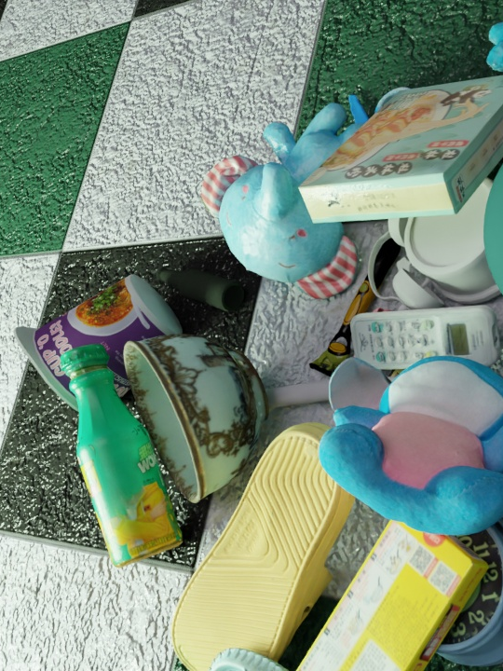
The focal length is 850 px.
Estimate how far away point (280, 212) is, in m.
0.76
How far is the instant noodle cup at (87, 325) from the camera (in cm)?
89.9
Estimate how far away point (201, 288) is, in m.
0.90
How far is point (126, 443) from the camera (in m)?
0.78
